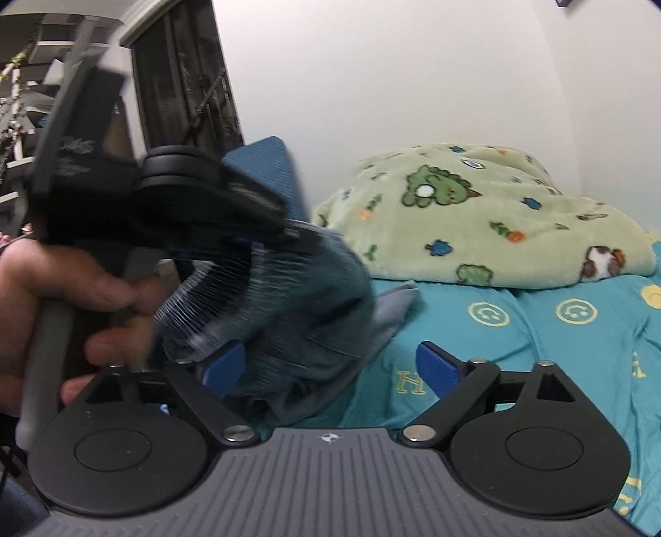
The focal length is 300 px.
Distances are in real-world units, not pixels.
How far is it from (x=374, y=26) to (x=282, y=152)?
28.32 inches

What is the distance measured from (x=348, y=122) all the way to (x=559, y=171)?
0.932 metres

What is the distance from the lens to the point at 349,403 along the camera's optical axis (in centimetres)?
34.9

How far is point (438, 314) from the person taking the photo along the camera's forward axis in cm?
49.7

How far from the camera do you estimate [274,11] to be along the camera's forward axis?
3.597 feet

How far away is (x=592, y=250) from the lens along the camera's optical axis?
16.53 inches

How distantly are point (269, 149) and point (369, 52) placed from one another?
24.77 inches

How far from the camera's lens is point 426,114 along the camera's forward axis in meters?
1.101

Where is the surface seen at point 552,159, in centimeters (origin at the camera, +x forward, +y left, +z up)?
(96.8, -91.3, 45.4)

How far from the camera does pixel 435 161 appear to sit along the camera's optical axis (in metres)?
0.811

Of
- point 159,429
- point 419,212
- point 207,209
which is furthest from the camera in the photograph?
point 419,212

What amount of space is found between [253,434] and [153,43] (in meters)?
2.509

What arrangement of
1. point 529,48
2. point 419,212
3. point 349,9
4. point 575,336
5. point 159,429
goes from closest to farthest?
point 159,429 → point 575,336 → point 419,212 → point 529,48 → point 349,9

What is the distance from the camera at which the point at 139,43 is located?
149.5 cm

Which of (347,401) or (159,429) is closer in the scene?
(159,429)

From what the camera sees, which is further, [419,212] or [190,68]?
[190,68]

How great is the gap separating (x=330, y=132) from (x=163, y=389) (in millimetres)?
1343

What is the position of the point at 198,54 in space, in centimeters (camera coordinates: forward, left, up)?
(143.9, 81.6, 133.1)

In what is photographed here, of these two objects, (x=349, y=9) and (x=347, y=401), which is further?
(x=349, y=9)

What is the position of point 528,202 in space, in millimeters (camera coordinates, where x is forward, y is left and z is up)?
(632, -483, 166)

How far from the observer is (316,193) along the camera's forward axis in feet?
4.522

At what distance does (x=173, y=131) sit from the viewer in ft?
5.469
